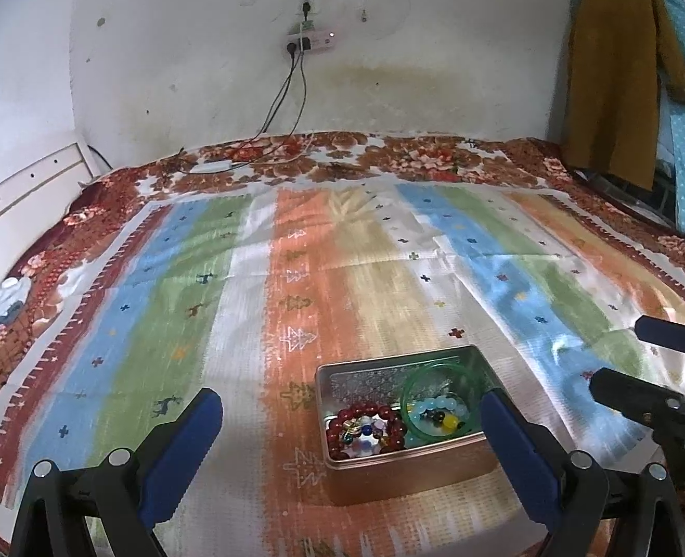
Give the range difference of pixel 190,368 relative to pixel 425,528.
13.8 centimetres
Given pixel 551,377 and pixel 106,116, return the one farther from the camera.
pixel 106,116
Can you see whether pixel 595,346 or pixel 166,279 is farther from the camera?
pixel 166,279
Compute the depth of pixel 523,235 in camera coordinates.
62.0 centimetres
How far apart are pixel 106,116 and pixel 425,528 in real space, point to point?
149.8 centimetres
